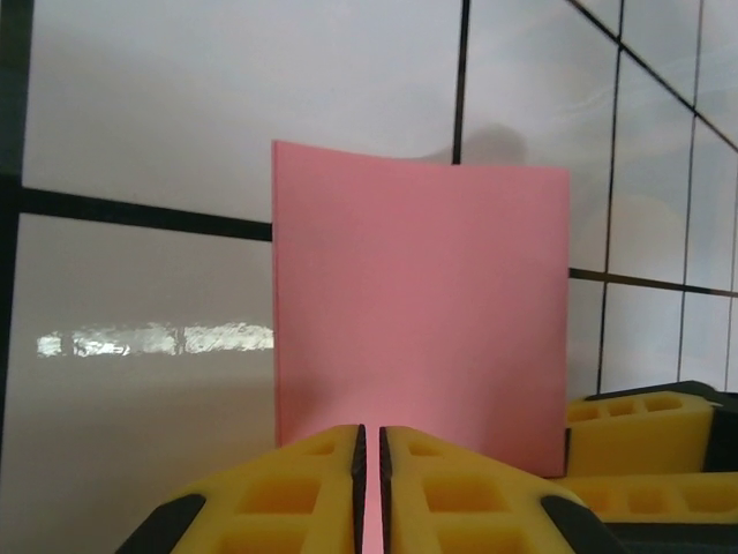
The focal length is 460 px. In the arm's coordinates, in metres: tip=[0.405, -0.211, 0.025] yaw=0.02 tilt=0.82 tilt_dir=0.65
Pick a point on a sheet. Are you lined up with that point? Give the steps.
Sheet: pixel (421, 313)
Going straight down, the gripper lands at: (330, 427)
Error right in the image ≈ 0.028 m
Error up in the image ≈ 0.024 m
Image right, in the arm's axes = (cos(yaw), sin(yaw)) = (cos(0.02), sin(0.02)) = (1.000, 0.020)
Image up, in the arm's axes = (-sin(yaw), cos(yaw)) = (-0.020, 1.000)
Move = error right × image right + error up × image up = 0.028 × (1.000, 0.020) + 0.024 × (-0.020, 1.000) = (0.028, 0.025) m
Goal = tip + move = (0.405, -0.211) + (0.028, 0.025) = (0.433, -0.186) m
Distance to move = √(0.028² + 0.025²) = 0.038 m
Lined up (within 0.02 m)? 0.038 ≥ 0.02, so no
